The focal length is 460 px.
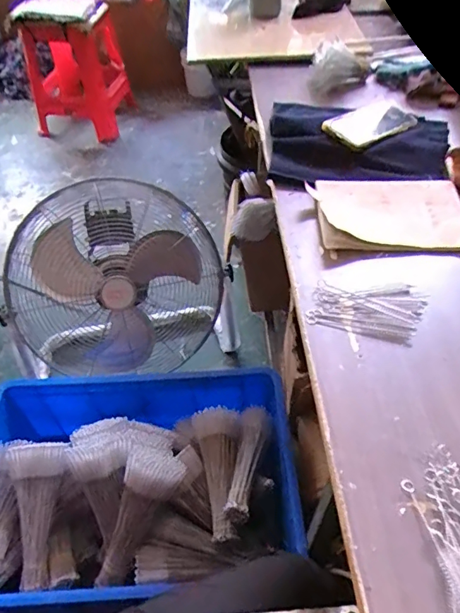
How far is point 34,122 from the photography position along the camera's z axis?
5.987 ft

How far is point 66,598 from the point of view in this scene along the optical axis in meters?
0.741

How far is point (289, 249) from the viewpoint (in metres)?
0.593

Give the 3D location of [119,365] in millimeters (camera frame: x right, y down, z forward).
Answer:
(-270, 145, 1126)

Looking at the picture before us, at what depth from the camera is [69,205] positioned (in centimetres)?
97.0

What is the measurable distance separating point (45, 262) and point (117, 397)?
13.48 inches

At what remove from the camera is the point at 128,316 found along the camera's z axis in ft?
3.511

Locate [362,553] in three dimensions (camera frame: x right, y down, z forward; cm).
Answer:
(10.7, 20.1, 37.3)

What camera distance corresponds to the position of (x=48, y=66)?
1617 mm

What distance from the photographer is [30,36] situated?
1358 millimetres

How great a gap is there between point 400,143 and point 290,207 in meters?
0.216

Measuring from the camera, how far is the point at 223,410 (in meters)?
0.930

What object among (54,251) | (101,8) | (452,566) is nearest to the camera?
(452,566)

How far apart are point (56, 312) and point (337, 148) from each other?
0.719 meters

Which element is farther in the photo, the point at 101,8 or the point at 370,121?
the point at 101,8

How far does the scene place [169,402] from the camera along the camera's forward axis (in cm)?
106.2

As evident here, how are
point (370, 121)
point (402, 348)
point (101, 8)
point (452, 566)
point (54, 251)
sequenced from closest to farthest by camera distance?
point (452, 566) → point (402, 348) → point (370, 121) → point (54, 251) → point (101, 8)

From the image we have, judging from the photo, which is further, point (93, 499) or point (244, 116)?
point (244, 116)

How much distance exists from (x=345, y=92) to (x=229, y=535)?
2.746 ft

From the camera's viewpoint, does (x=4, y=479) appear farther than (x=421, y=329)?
Yes

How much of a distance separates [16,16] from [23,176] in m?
0.544

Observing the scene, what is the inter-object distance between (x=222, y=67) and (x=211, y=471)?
96.8 cm

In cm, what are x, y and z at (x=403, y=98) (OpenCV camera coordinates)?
(31.1, -37.2, 82.4)
